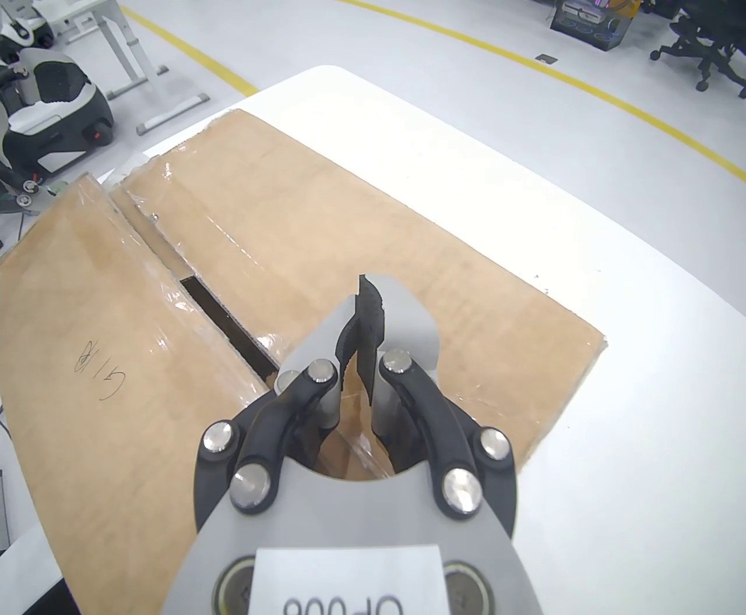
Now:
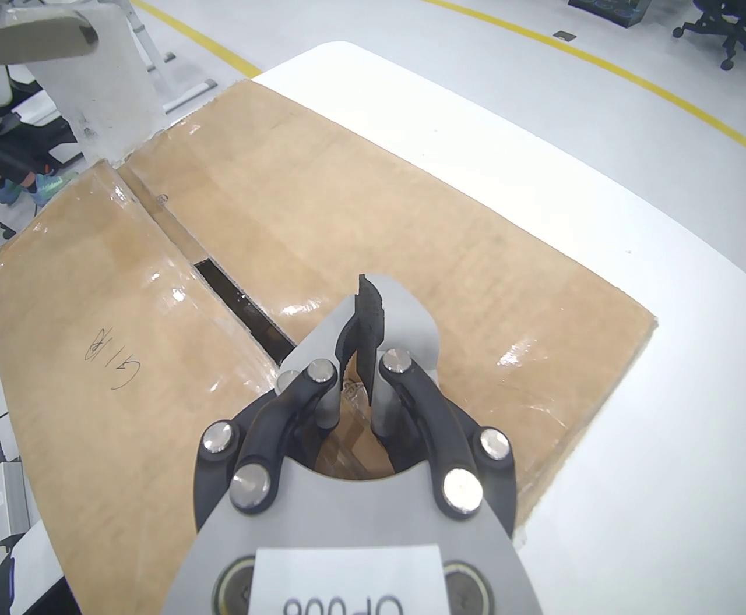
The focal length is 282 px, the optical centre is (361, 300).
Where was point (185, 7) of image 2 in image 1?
[179, 22]
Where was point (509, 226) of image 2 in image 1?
[476, 253]
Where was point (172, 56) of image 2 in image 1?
[165, 69]
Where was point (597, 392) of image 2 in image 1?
[551, 405]
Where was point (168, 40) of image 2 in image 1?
[162, 53]
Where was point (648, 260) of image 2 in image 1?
[618, 277]
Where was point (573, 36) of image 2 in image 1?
[555, 59]
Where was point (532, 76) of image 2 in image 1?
[516, 97]
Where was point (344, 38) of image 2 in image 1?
[336, 58]
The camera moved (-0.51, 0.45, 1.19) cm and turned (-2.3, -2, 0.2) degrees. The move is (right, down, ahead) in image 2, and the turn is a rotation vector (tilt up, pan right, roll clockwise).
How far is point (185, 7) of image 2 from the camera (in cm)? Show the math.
Match in image 1: (179, 22)
Lens distortion: too large to triangulate
Depth by eye ≈ 232.8 cm
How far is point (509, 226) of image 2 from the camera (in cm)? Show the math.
Match in image 1: (476, 253)
Lens distortion: small
With the camera's turn undone = (476, 253) rotated by (2.3, 2, -0.2) degrees = (488, 240)
Shift in x = 488 − 509 = -21 px
Pixels from centre = 488 − 361 = 127 px
Depth = (focal length × move right − pixels from centre × move ahead) / shift = (282 × (-0.51) − 127 × 1.19) / (-21) = (-143.82 − 151.13) / (-21) = -294.95 / (-21) = 14.0 cm
